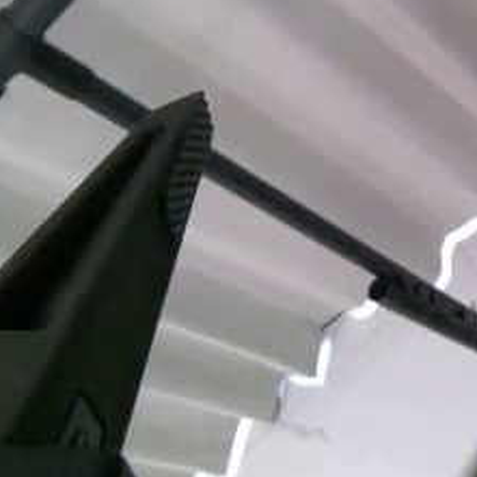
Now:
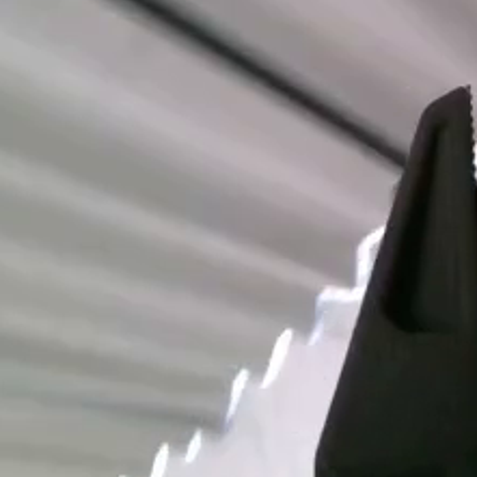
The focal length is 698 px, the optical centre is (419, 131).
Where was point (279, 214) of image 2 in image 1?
[253, 316]
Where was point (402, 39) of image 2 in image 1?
[379, 142]
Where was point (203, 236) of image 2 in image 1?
[175, 339]
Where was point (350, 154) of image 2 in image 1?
[326, 254]
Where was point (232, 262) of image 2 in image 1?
[203, 366]
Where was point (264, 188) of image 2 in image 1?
[239, 290]
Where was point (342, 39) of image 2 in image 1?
[320, 142]
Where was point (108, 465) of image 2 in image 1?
out of view
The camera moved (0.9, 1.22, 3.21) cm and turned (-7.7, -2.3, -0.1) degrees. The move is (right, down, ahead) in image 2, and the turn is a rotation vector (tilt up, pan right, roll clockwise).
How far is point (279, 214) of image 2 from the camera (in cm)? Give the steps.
In image 1: (253, 316)
Lens distortion: small
With the camera's turn undone = (253, 316) rotated by (7.7, 2.3, 0.1) degrees = (286, 217)
Parallax in x = 286 - 279 = 7 px, too small to triangulate
Depth: about 150.2 cm
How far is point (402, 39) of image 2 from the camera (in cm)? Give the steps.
In image 1: (379, 142)
Lens distortion: small
With the camera's turn undone = (379, 142) rotated by (7.7, 2.3, 0.1) degrees = (407, 48)
Parallax in y = 48 - 39 = 9 px, too small to triangulate
Depth: about 131.6 cm
